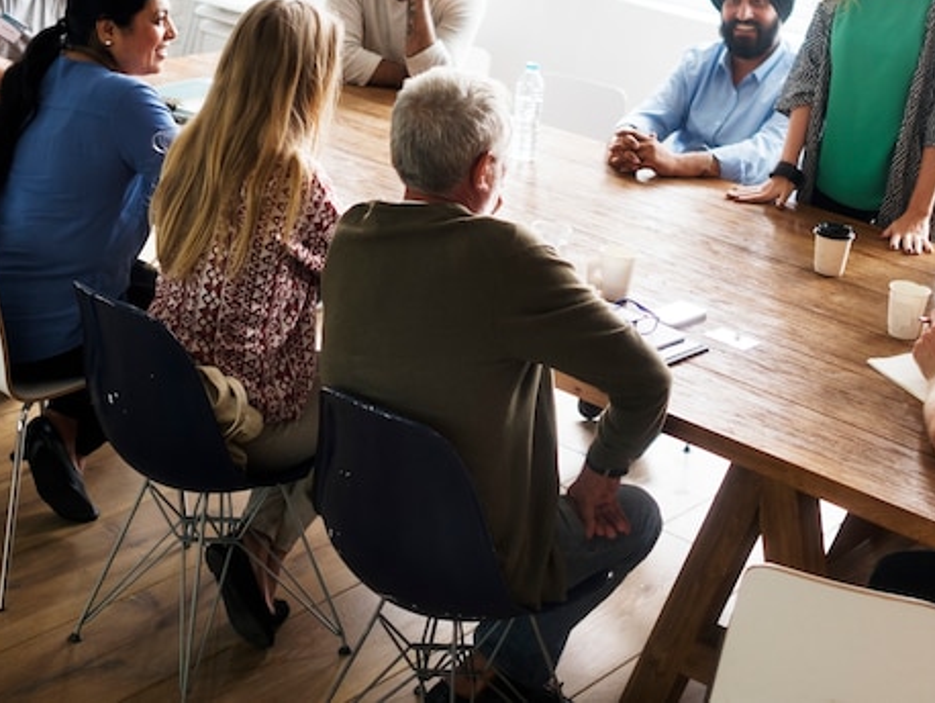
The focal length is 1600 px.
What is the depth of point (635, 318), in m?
2.912
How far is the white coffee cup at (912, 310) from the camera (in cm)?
295.7
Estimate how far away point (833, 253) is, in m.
3.264
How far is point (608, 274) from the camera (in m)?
2.967
